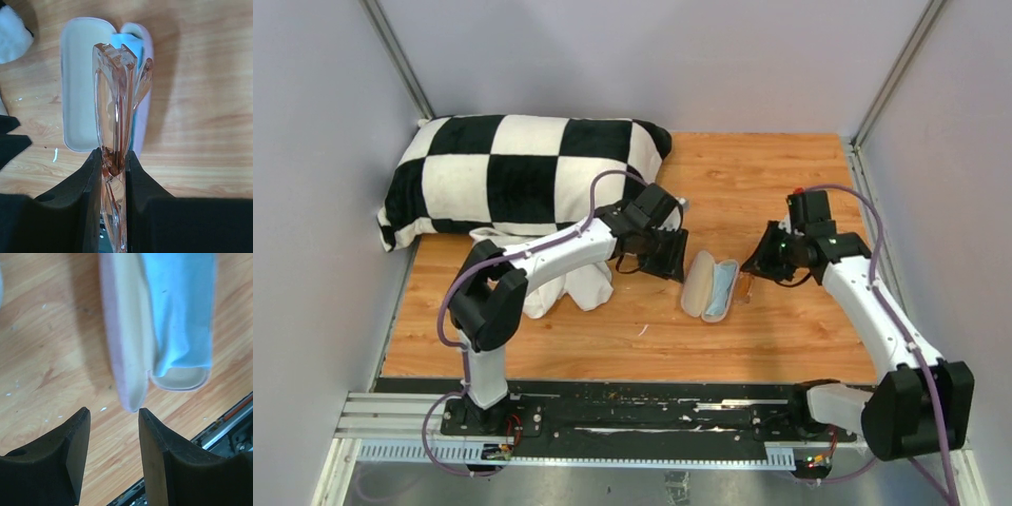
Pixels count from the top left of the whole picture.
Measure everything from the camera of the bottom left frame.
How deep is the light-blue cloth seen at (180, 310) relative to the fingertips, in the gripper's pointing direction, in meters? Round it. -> Roughly 0.11 meters
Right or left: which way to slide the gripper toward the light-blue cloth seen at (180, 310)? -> Right
